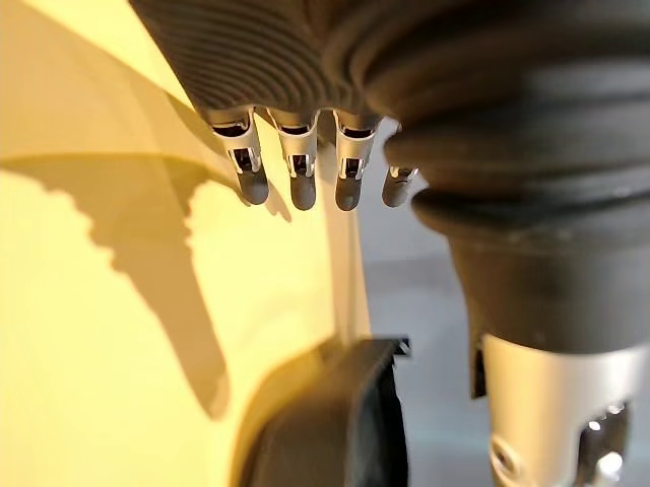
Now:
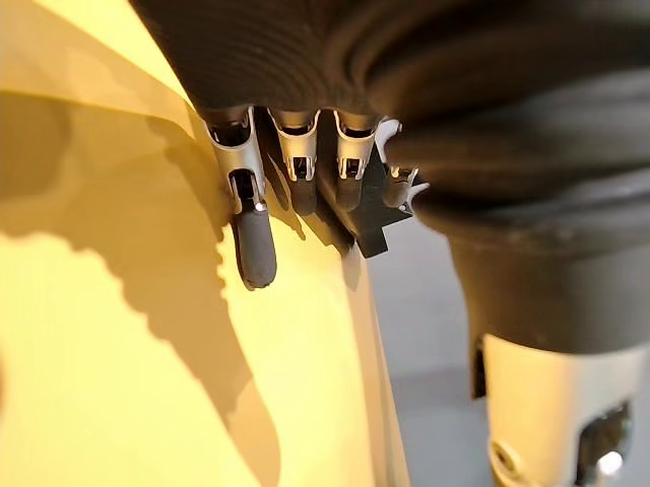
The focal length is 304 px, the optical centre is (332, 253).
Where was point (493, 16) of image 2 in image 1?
on the gripper
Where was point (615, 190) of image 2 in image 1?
on the gripper
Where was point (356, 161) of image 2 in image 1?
on the gripper
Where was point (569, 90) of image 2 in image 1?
on the gripper
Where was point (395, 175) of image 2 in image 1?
on the gripper
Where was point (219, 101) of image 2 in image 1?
on the gripper
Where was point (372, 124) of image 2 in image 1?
on the gripper
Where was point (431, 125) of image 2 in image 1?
on the gripper
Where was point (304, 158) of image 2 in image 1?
on the gripper
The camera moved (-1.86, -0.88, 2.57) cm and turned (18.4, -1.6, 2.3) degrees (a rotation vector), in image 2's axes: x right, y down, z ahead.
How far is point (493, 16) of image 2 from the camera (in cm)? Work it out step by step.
In image 1: it moves with the camera, so can't triangulate
Depth: about 3.9 cm
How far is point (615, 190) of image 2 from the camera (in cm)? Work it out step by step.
In image 1: it moves with the camera, so can't triangulate
Depth: about 4.4 cm
